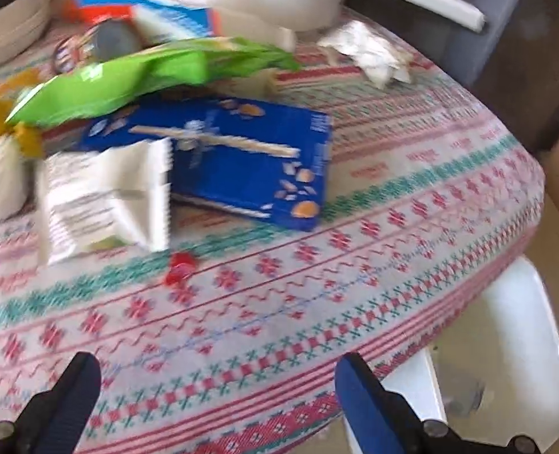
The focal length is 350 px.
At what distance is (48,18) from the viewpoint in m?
0.327

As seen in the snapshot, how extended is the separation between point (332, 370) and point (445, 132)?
28.0cm

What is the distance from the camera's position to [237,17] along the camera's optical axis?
1.018 ft

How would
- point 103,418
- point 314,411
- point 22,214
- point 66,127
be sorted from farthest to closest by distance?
point 66,127 > point 22,214 > point 314,411 > point 103,418

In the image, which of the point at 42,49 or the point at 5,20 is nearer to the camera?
the point at 5,20

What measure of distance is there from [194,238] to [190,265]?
1.9cm

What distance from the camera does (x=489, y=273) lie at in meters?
0.256

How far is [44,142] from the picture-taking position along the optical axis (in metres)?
0.241

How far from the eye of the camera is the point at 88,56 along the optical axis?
23.7 centimetres

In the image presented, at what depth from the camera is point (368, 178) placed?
0.910 feet

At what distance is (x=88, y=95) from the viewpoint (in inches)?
7.04

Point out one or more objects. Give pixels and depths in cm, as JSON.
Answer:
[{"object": "wrappers", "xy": [106, 204], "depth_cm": 18.6}]

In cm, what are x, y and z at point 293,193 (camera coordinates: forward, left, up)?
(21.8, -0.9, 2.1)

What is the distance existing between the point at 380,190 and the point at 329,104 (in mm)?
105

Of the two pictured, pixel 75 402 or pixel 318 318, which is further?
pixel 318 318

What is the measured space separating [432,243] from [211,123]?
7.24 inches

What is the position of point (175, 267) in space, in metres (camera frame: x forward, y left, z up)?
(0.204, 0.062, -0.024)

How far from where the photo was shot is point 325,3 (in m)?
0.358
